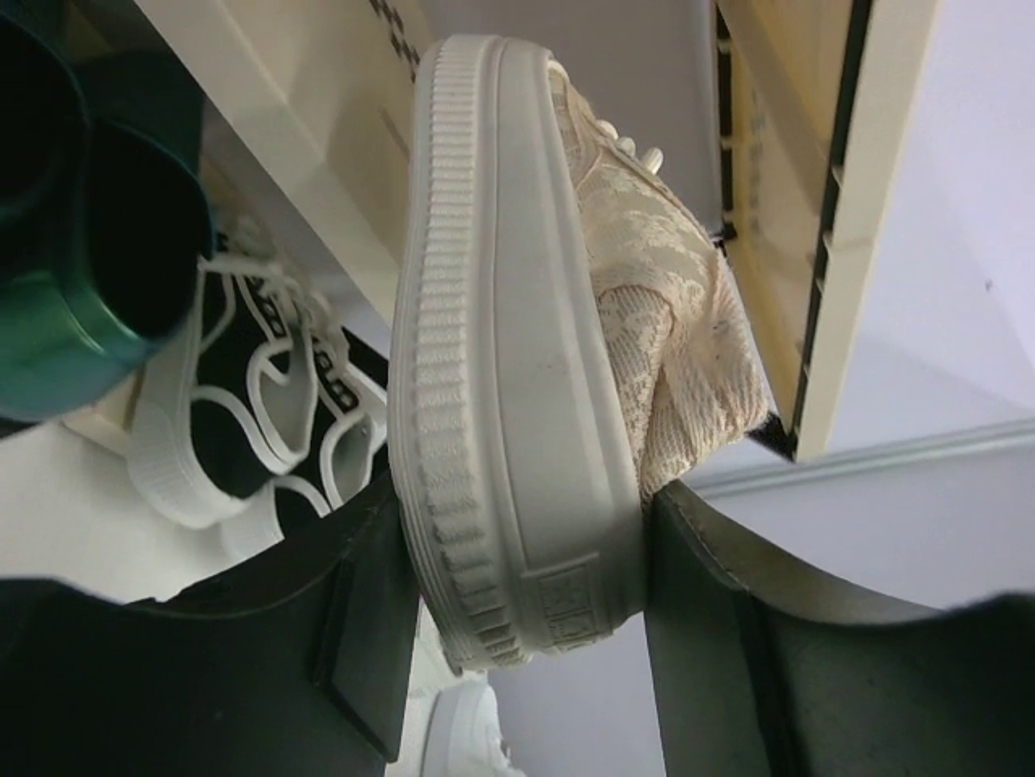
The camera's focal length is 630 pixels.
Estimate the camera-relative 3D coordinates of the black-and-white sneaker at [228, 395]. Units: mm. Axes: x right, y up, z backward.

(-169, -4, -358)

